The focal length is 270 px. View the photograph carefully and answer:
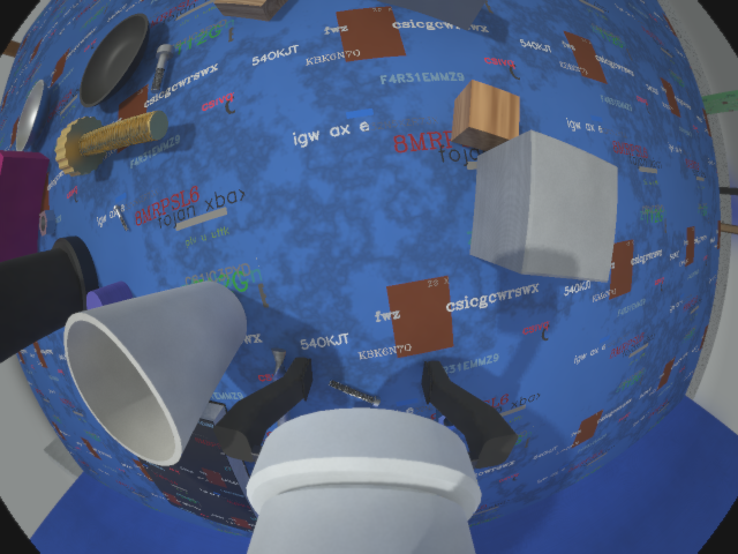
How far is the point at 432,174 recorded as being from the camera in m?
0.144

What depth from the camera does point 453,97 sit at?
133mm

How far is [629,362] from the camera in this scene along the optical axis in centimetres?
18.3

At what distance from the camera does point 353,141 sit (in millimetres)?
139

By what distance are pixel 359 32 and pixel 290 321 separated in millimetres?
194

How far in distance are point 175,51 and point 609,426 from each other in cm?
59.6

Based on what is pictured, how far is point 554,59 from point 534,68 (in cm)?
3.0

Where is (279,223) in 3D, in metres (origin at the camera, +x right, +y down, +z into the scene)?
(-0.052, -0.031, 0.148)

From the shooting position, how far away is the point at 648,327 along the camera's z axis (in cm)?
17.5

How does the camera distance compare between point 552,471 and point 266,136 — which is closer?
point 266,136

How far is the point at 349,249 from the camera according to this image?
152 millimetres

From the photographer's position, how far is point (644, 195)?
0.145m

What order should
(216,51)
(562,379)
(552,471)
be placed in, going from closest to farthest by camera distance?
(216,51), (562,379), (552,471)

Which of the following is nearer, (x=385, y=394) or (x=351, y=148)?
(x=351, y=148)

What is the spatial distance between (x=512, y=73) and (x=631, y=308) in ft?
0.768

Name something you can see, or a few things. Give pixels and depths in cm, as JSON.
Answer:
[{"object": "book", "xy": [206, 477], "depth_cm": 16.9}, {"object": "cube", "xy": [484, 117], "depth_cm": 10.9}, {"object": "bolt", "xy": [355, 392], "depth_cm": 16.7}, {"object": "cylinder", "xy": [108, 294], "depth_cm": 13.0}, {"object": "block", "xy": [546, 209], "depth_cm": 8.9}, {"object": "cup", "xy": [167, 357], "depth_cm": 7.5}]

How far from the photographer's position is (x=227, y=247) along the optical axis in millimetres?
150

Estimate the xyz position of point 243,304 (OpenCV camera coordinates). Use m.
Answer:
(-0.080, 0.017, 0.158)
